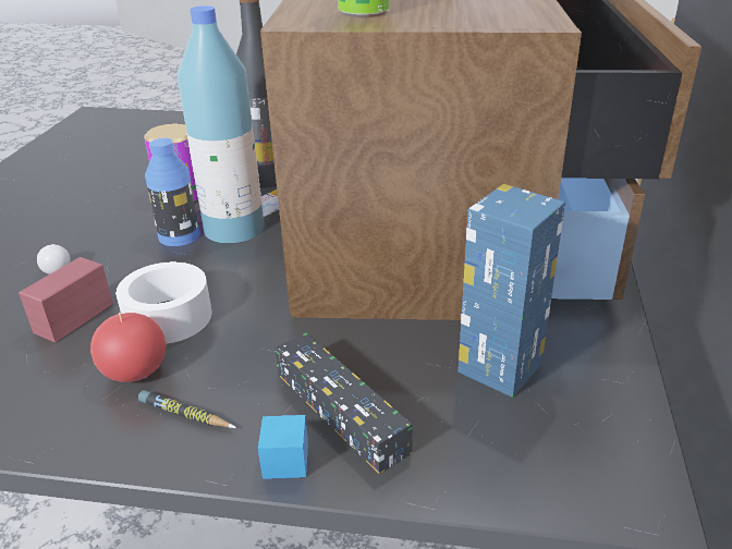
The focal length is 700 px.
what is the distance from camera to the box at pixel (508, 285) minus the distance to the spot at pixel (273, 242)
approximately -34.4 cm

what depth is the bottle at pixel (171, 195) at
approximately 96.1 cm

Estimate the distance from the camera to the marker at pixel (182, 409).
approximately 71.1 cm

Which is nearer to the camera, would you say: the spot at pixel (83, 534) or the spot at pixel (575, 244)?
the spot at pixel (575, 244)

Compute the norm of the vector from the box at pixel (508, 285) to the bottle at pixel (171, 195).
approximately 51.3 cm

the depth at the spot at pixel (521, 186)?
approximately 73.9 cm

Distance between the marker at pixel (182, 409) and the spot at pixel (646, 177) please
approximately 54.7 cm

